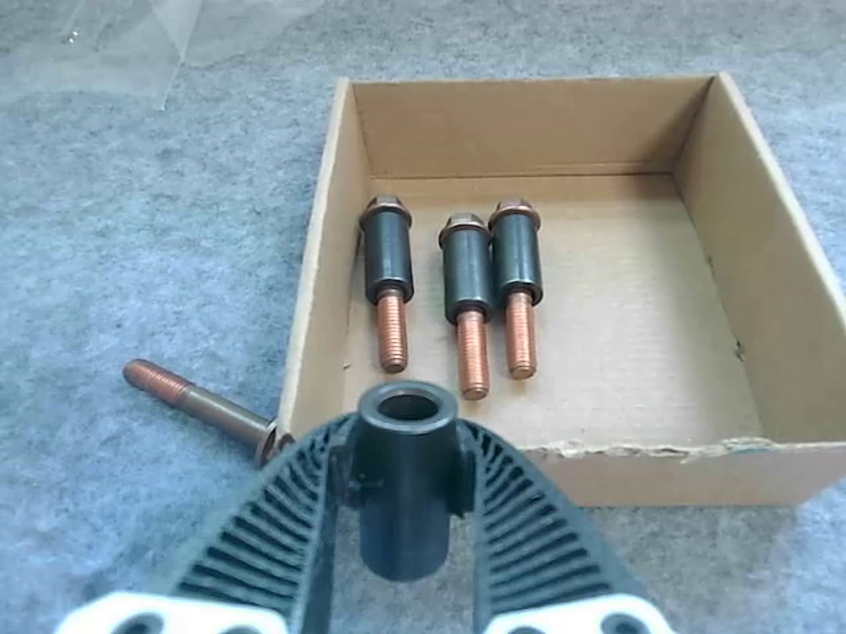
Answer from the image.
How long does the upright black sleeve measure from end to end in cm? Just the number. 4.1
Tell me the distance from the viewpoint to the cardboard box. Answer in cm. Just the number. 24.7
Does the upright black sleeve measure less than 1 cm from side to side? no
